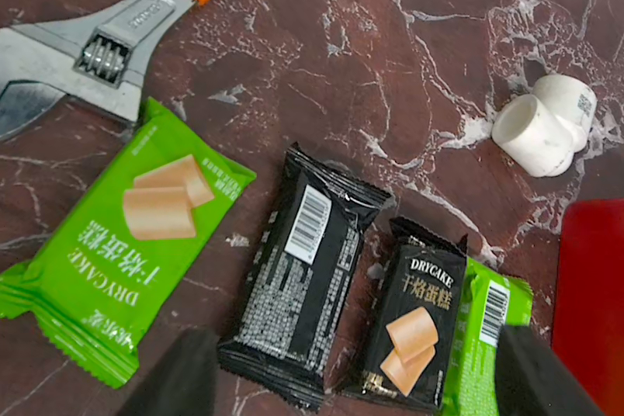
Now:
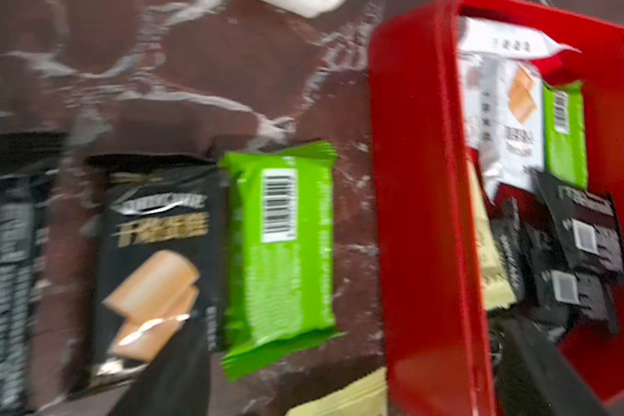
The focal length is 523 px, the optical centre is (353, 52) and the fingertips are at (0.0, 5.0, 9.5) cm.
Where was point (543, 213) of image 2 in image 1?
out of view
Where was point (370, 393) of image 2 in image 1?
out of view
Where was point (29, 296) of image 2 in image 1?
[344, 298]
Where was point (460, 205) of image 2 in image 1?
out of view
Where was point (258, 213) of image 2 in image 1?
[480, 313]
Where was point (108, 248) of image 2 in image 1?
[394, 288]
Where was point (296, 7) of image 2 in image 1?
[531, 165]
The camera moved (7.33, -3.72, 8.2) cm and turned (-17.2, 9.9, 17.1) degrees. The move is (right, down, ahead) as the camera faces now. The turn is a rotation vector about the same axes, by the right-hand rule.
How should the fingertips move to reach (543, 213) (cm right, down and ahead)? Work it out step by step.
In image 1: out of view, so can't triangulate
Depth by eye ~ 32.4 cm
Right of the camera ~ 11.8 cm
Down from the camera ~ 9.4 cm
Offset = (right, down, depth) - fingertips = (11.8, 9.4, 32.4) - (0.0, 5.0, 9.5) = (11.8, 4.4, 22.9) cm
Is that point where the fingertips would close? no
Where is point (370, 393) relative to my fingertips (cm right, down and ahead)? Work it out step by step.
In image 1: out of view, so can't triangulate
Depth by eye ~ 22.9 cm
Right of the camera ~ 0.7 cm
Down from the camera ~ 14.0 cm
Offset = (right, down, depth) - fingertips = (0.7, 14.0, 22.9) - (0.0, 5.0, 9.5) = (0.7, 9.0, 13.4) cm
Is that point where the fingertips would close? no
